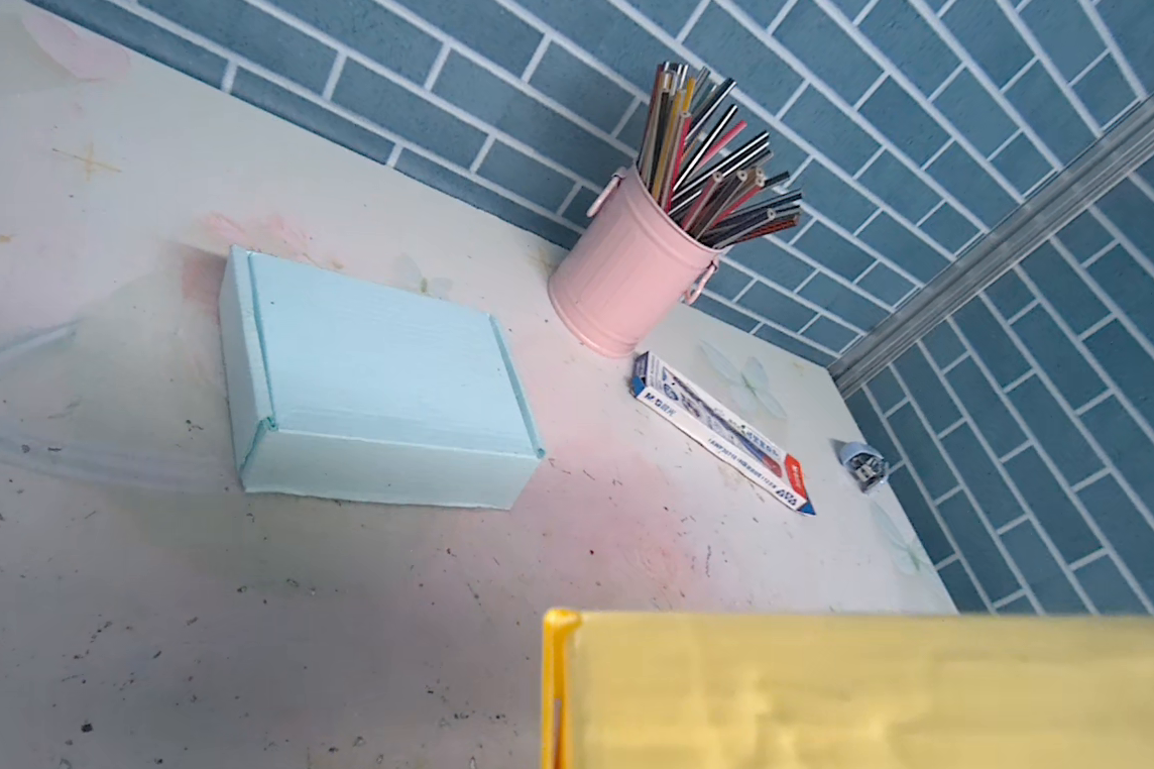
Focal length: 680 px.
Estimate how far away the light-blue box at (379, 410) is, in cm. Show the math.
Actual span: about 11.2 cm
Edges: (372, 500), (389, 288)
Span in pixels = sqrt((389 - 372)^2 + (500 - 288)^2) = 213 px
Distance = focal length * actual span / span in pixels = 680 * 11.2 / 213 = 35.8 cm
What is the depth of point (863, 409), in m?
0.917
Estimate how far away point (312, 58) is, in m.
0.489
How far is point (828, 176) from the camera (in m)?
0.678
